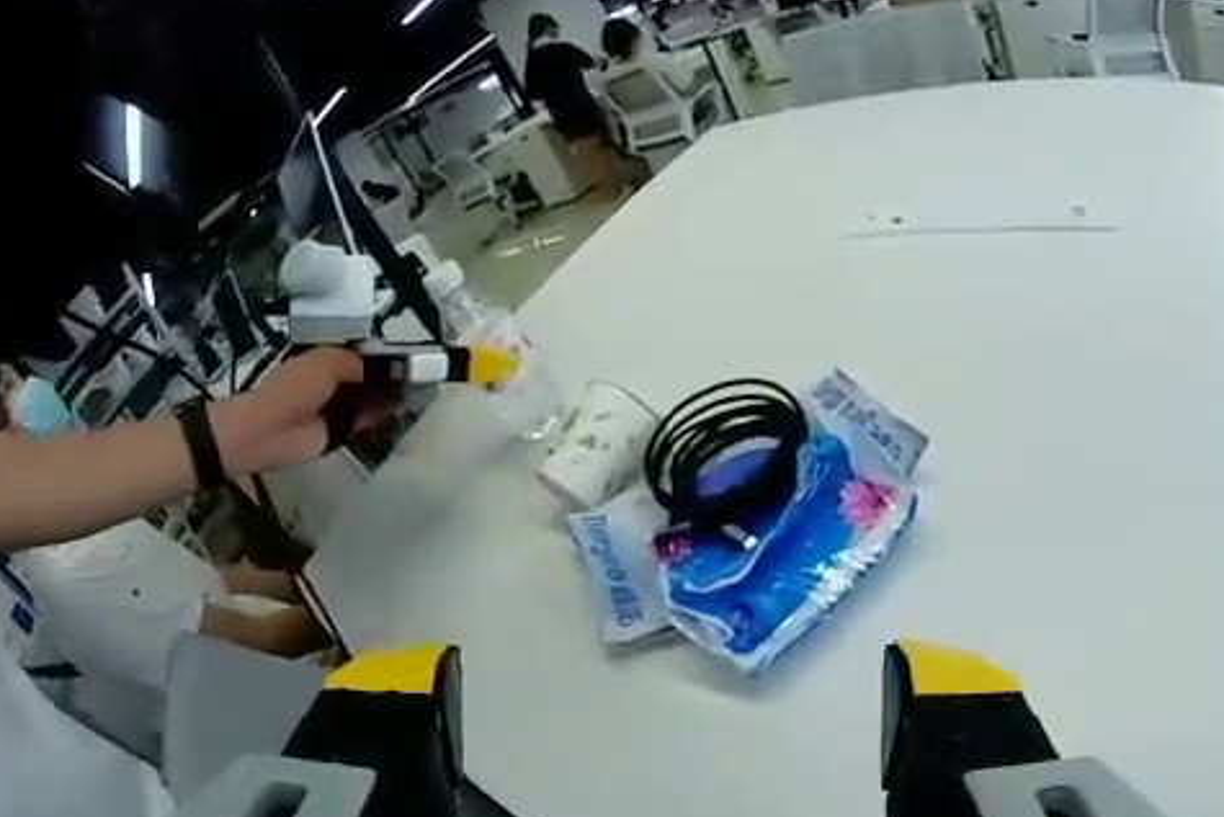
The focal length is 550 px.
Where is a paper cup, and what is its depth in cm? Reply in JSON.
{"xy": [593, 454], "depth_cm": 35.9}
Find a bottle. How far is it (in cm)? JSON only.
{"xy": [532, 403], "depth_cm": 46.3}
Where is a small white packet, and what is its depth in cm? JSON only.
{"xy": [612, 537], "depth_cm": 34.0}
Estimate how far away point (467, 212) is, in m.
4.555
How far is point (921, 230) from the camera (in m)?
0.474
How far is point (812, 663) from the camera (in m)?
0.239
